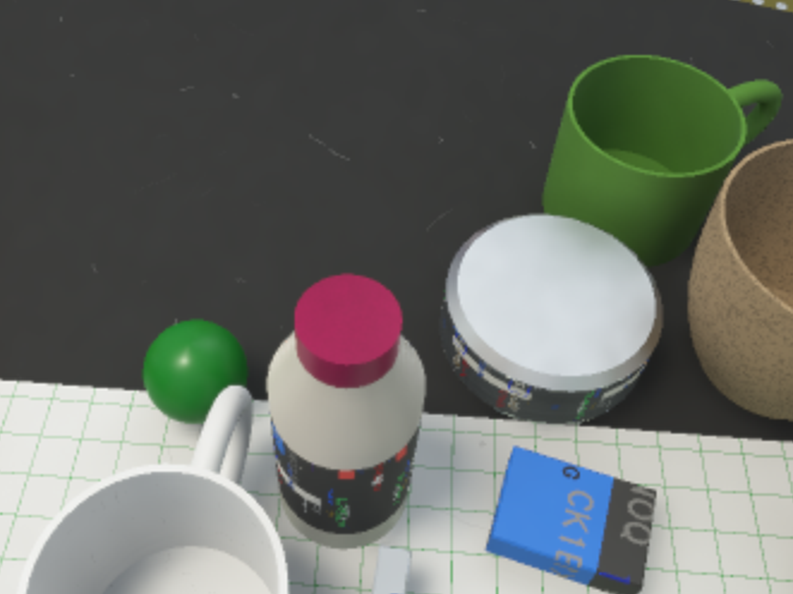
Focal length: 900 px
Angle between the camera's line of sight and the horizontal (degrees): 55
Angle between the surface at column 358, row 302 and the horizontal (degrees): 0
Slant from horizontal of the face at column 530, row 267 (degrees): 0
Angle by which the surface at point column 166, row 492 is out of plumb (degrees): 0
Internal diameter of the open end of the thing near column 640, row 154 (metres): 0.070
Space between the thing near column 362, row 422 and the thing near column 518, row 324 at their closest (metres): 0.039
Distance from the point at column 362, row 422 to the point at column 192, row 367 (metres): 0.092
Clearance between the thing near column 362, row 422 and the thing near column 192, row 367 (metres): 0.024
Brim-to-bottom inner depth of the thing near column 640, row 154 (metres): 0.058
